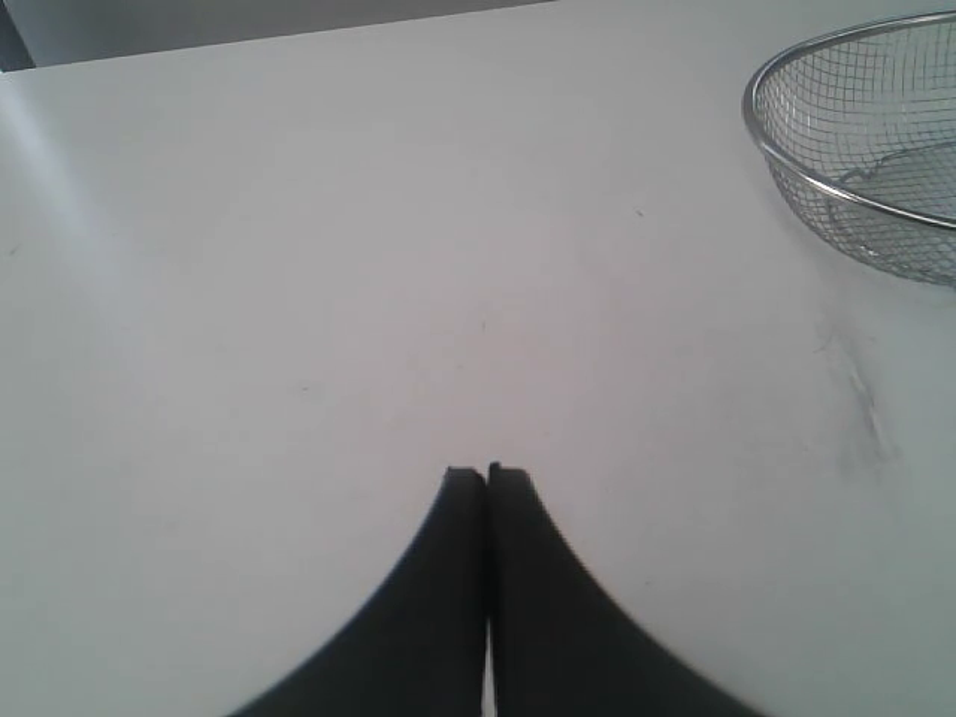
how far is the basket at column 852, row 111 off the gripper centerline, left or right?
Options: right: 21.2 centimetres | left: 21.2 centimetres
right: 21.2 centimetres
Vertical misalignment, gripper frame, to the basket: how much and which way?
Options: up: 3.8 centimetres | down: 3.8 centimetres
up: 3.8 centimetres
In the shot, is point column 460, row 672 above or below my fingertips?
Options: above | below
below
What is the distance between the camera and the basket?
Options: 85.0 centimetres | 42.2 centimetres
42.2 centimetres
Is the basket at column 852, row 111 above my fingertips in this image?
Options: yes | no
yes
